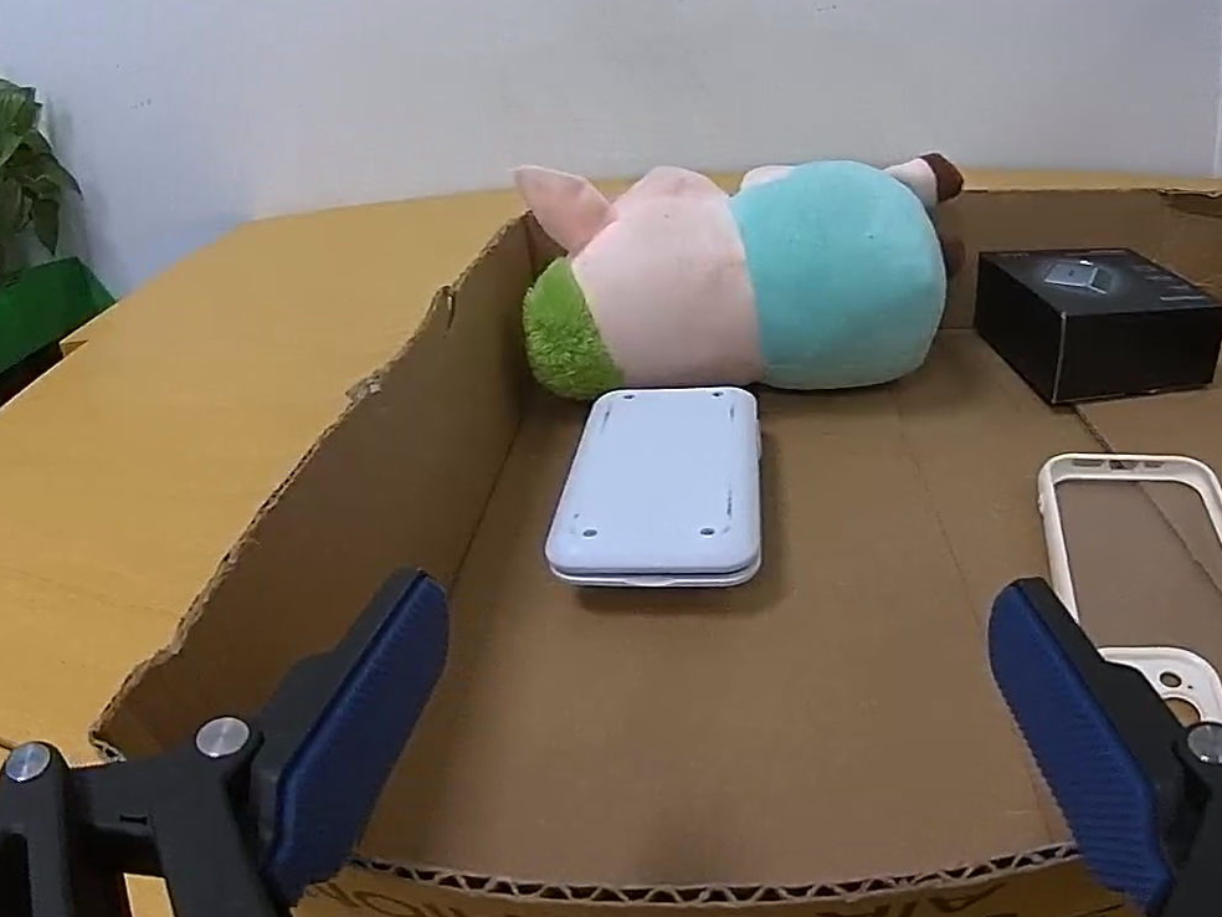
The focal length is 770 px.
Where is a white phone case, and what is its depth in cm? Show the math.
Location: (661, 502)
Endpoints: (564, 487), (759, 487)
Size in pixels = 759 - 564 = 195 px
Physical size ≈ 6.2 cm
Distance from the camera = focal length * physical size / size in pixels = 770 * 6.2 / 195 = 24.5 cm
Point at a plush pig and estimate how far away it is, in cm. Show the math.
Location: (812, 277)
Endpoints: (534, 284), (948, 271)
Size in pixels = sqrt((948 - 534)^2 + (284 - 271)^2) = 414 px
Physical size ≈ 17.1 cm
Distance from the camera = focal length * physical size / size in pixels = 770 * 17.1 / 414 = 31.8 cm
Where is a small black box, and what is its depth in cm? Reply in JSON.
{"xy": [1088, 322], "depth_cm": 30.0}
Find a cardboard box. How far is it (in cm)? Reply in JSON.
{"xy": [778, 793], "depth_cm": 16.1}
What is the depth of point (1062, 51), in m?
0.787
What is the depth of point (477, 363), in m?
0.277
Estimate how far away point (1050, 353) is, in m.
0.313
